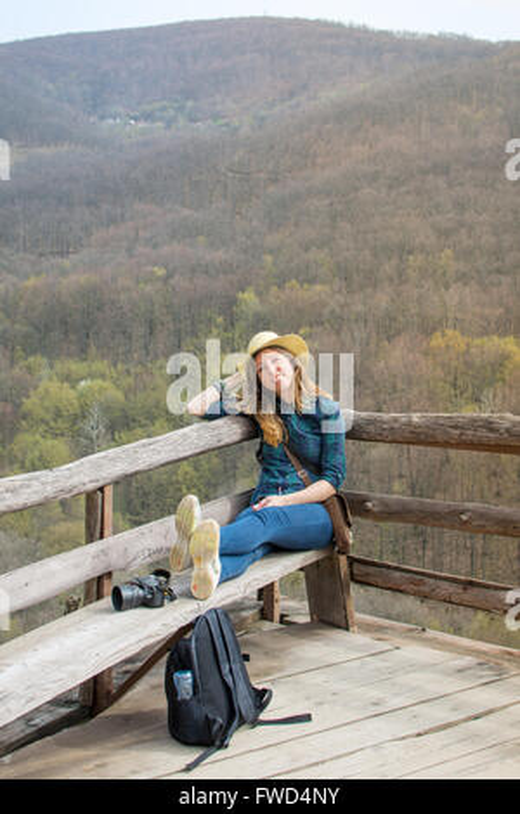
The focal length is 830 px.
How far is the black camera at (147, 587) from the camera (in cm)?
243.0
